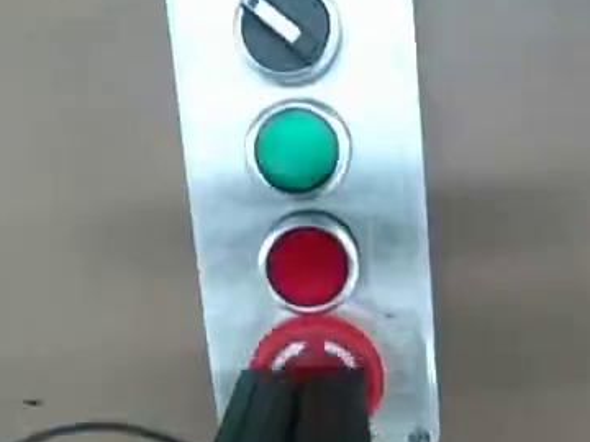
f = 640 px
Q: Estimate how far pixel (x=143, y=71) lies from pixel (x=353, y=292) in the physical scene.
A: 13.2 cm.
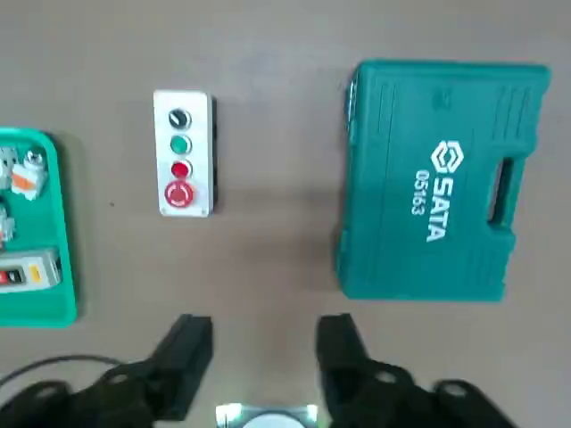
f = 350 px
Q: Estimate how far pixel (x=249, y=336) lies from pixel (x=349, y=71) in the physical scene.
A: 47.5 cm.
